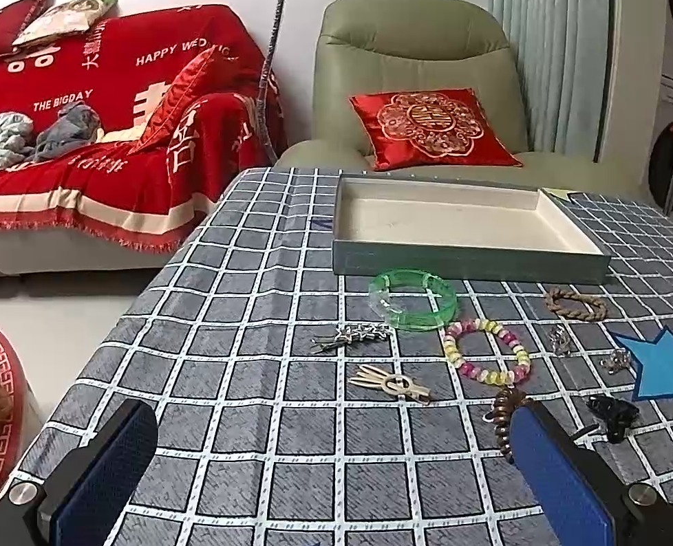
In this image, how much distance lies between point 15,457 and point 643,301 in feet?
2.538

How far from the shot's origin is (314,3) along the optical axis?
1.652 meters

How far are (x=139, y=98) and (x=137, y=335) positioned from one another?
5.002ft

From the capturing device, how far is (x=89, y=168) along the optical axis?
42.49 inches

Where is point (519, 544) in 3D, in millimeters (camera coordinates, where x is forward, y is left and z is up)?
(168, -93, -137)

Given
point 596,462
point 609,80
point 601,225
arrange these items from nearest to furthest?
point 596,462, point 601,225, point 609,80

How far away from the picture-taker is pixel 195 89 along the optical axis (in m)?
1.094

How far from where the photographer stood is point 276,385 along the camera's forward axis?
27.4 centimetres

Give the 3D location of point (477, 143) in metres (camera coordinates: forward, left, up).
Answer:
(1.122, -0.402, 0.369)

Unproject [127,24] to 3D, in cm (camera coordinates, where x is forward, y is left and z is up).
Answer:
(140.8, 87.4, 105.3)

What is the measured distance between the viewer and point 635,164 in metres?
1.290

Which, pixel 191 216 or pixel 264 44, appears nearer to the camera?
pixel 191 216

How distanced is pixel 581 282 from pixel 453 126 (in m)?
0.871

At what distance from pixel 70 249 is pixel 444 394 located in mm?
1263

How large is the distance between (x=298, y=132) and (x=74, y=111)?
1013 millimetres

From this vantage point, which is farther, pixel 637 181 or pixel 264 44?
pixel 264 44

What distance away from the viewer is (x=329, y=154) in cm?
102.1

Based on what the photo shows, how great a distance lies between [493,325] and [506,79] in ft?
4.648

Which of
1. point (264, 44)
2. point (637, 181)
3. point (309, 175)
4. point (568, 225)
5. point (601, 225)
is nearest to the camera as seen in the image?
point (568, 225)

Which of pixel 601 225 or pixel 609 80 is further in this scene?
pixel 609 80

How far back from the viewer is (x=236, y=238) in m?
0.459

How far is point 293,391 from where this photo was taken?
270 mm

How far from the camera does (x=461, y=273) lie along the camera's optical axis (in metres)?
0.393
